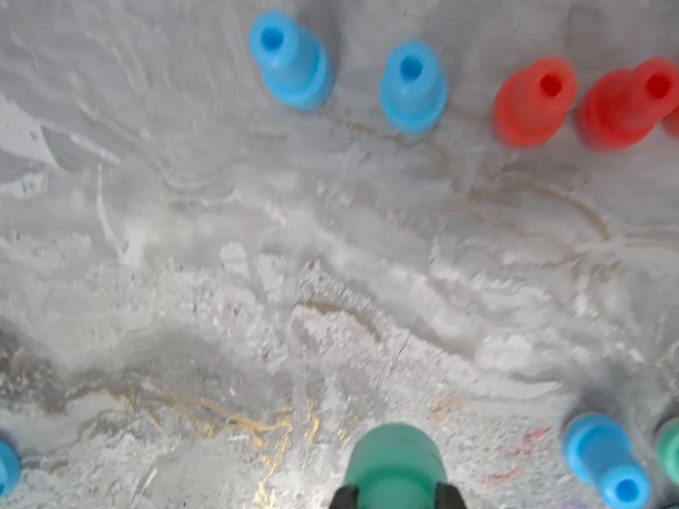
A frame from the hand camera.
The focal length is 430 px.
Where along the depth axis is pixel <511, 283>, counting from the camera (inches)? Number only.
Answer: 6.7
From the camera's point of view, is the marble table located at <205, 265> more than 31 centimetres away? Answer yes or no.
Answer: No
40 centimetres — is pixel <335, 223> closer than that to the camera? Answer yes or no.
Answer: Yes
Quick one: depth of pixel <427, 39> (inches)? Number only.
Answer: 6.8
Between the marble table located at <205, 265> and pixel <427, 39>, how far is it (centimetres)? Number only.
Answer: 13.0
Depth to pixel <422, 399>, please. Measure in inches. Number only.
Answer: 7.1
